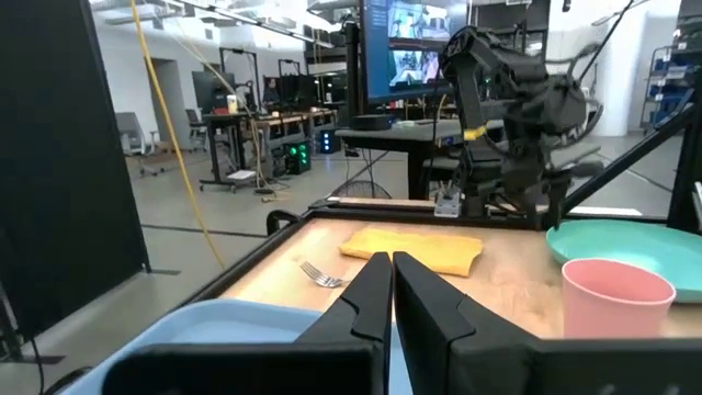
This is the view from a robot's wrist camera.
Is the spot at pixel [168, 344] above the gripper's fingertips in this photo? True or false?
False.

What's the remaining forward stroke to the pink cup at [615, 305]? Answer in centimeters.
14.4

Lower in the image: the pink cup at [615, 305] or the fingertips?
The pink cup at [615, 305].

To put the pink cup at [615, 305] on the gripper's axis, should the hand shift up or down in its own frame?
down

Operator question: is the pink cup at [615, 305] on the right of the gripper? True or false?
True.

